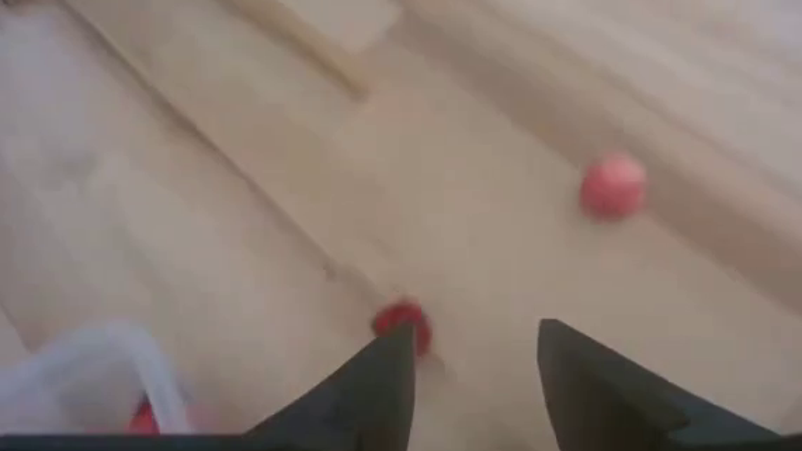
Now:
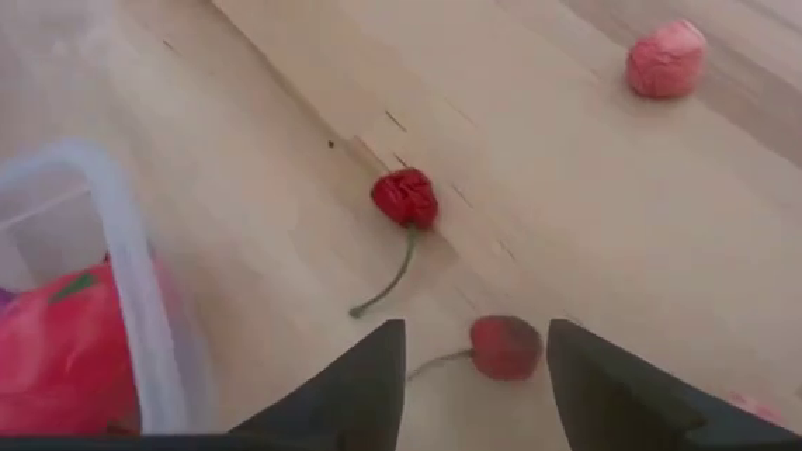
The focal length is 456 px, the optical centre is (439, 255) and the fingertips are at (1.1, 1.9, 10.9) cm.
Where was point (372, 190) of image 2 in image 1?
[374, 320]
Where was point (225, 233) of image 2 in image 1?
[243, 365]
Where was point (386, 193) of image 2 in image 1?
[387, 327]
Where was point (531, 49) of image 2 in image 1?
[498, 175]
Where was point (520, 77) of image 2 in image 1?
[490, 203]
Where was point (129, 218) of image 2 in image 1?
[162, 367]
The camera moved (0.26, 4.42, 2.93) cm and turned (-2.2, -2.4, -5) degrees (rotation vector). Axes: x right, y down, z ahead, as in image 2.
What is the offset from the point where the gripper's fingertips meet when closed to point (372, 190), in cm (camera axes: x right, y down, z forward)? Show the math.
Same point in image 1: (374, 320)
Lens distortion: small
With the camera's turn undone = (374, 320) rotated by (2.2, 2.4, 5) degrees = (389, 297)
Disparity in y = 297 - 190 = 107 px
Pixels from centre = 297 - 255 = 42 px
Depth = (focal length * move down - pixels from centre * move ahead) / disparity = (456 * 4.42 - 42 * 2.93) / 107 = (2015.52 - 123.06) / 107 = 1892.46 / 107 = 17.7 cm
Right of the camera = (x - centre x) * depth / focal length = (372 - 439) * 17.7 / 456 = -2.6 cm
Down from the camera = (y - centre y) * depth / focal length = (190 - 255) * 17.7 / 456 = -2.5 cm
Offset = (right, down, depth) - fingertips = (-2.6, -2.5, 17.7) - (1.1, 1.9, 10.9) = (-3.7, -4.4, 6.8) cm
If I closed now, would that point be between the fingertips? no
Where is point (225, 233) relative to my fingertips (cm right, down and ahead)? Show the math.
Same point in image 1: (243, 365)
Lens distortion: small
With the camera's turn undone = (243, 365) rotated by (2.2, 2.4, 5) degrees = (259, 329)
Disparity in y = 329 - 233 = 96 px
Pixels from centre = 329 - 255 = 74 px
Depth = (focal length * move down - pixels from centre * move ahead) / disparity = (456 * 4.42 - 74 * 2.93) / 96 = (2015.52 - 216.82) / 96 = 1798.7 / 96 = 18.7 cm
Right of the camera = (x - centre x) * depth / focal length = (225 - 439) * 18.7 / 456 = -8.8 cm
Down from the camera = (y - centre y) * depth / focal length = (233 - 255) * 18.7 / 456 = -0.9 cm
Offset = (right, down, depth) - fingertips = (-8.8, -0.9, 18.7) - (1.1, 1.9, 10.9) = (-9.9, -2.8, 7.8) cm
If I closed now, would that point be between the fingertips? no
